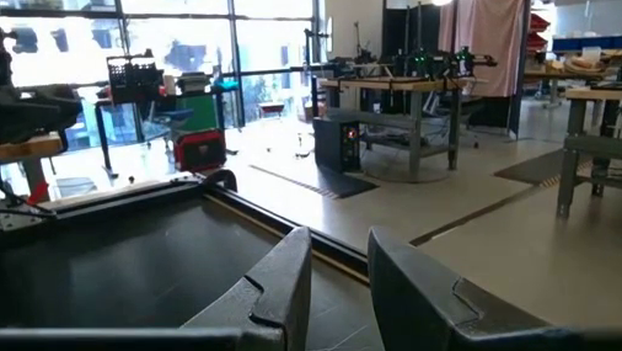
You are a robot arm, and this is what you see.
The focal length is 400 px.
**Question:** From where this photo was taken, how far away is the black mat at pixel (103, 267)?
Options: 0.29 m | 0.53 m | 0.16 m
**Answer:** 0.53 m

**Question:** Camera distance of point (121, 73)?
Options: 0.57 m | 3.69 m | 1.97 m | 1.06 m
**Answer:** 3.69 m

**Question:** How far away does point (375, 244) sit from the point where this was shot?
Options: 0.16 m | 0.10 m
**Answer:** 0.10 m

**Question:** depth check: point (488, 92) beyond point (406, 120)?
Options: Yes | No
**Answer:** Yes

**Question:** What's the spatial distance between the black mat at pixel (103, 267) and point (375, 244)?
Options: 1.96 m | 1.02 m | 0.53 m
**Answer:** 0.53 m

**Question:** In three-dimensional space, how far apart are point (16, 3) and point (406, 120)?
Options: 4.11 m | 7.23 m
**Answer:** 4.11 m

